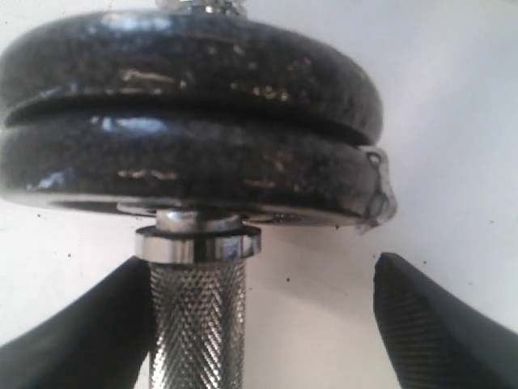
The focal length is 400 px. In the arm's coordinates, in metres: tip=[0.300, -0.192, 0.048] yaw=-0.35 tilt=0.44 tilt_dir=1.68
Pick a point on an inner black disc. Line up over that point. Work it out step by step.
Inner black disc: pixel (186, 158)
Spot straight below the gripper: (263, 282)
Gap right in the image ~ 0.001 m
Gap up in the image ~ 0.032 m
Image right, in the arm's axes = (cos(yaw), sin(yaw)) = (cos(-0.35), sin(-0.35)) = (0.939, -0.343)
Image up, in the arm's axes = (-sin(yaw), cos(yaw)) = (0.343, 0.939)
Move = gap right * image right + gap up * image up = 0.001 * (0.939, -0.343) + 0.032 * (0.343, 0.939) = (0.012, 0.030) m
New position = tip + move = (0.300, -0.192) + (0.012, 0.030) = (0.312, -0.162) m
Length of the move = sqrt(0.012**2 + 0.030**2) = 0.032 m
Already lined up (within 0.02 m)? 0.032 >= 0.02, so no
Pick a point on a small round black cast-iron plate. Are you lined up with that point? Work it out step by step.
Small round black cast-iron plate: pixel (195, 74)
Spot straight below the gripper: (263, 282)
Gap right in the image ~ 0.002 m
Gap up in the image ~ 0.044 m
Image right, in the arm's axes = (cos(yaw), sin(yaw)) = (cos(-0.35), sin(-0.35)) = (0.939, -0.343)
Image up, in the arm's axes = (-sin(yaw), cos(yaw)) = (0.343, 0.939)
Move = gap right * image right + gap up * image up = 0.002 * (0.939, -0.343) + 0.044 * (0.343, 0.939) = (0.017, 0.041) m
New position = tip + move = (0.300, -0.192) + (0.017, 0.041) = (0.317, -0.151) m
Length of the move = sqrt(0.017**2 + 0.041**2) = 0.044 m
Lined up (within 0.02 m)? 0.044 >= 0.02, so no
